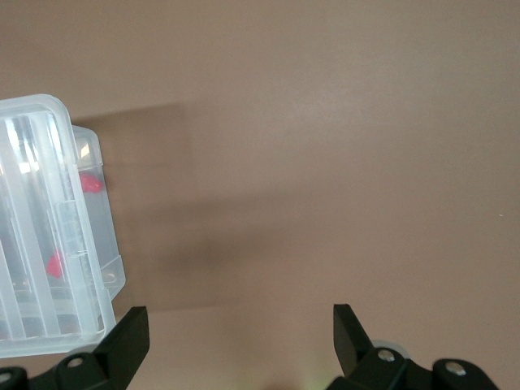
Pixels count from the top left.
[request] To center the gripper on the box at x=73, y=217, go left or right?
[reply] Left.
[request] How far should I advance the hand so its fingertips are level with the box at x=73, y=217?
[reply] ~11.0in.
